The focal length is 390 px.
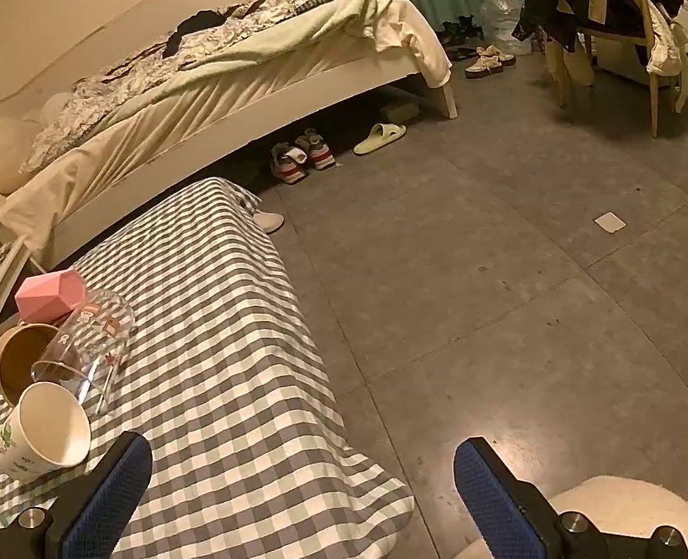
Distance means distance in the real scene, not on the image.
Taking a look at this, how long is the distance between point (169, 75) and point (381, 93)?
1033 millimetres

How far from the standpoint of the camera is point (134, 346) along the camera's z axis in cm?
30.9

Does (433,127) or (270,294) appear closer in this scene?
(270,294)

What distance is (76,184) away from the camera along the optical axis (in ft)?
3.934

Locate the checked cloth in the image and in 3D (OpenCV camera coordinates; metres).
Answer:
(228, 409), at (-0.073, 0.082, 0.232)

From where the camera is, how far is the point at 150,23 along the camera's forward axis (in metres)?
2.027

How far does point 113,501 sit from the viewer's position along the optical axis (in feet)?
0.232

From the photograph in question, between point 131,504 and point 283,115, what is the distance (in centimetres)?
143.8

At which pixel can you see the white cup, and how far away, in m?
[45,434], 0.214 m

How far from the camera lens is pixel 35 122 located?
1832mm

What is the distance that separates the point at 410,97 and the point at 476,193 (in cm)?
82.5

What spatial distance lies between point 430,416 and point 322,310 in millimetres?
407

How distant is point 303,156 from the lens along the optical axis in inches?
58.88

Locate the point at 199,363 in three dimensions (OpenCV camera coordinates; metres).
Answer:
(-0.106, 0.061, 0.269)

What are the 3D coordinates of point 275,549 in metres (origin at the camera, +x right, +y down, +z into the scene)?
(-0.032, 0.134, 0.159)

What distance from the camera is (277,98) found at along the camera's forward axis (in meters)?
1.298

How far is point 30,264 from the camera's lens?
3.768 feet

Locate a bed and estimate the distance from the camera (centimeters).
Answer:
(228,67), 117.7 centimeters

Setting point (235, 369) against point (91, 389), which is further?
point (91, 389)

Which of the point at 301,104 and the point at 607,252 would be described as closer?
the point at 607,252
